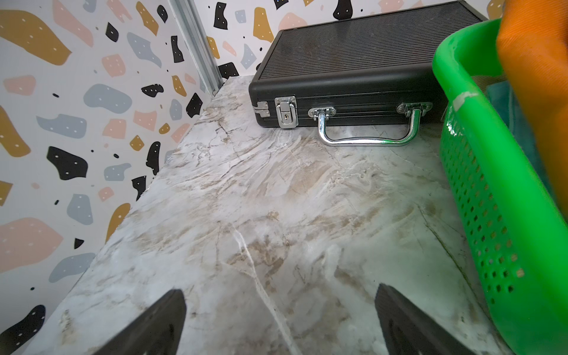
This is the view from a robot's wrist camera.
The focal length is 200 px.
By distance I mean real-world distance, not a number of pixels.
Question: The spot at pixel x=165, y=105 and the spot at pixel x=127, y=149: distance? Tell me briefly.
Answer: Best guess: 105 millimeters.

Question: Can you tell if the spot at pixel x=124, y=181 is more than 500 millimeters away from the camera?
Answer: no

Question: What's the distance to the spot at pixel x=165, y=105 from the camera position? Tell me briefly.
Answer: That's 363 millimeters.

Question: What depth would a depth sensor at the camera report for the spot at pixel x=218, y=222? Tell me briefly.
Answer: Close to 218 millimeters.

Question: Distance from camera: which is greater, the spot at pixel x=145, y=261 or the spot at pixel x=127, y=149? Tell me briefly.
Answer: The spot at pixel x=127, y=149 is the farther one.

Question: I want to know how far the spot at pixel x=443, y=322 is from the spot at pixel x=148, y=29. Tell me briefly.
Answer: ~495 millimeters

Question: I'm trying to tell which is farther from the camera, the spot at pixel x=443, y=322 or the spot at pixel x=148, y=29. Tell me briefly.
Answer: That would be the spot at pixel x=148, y=29.

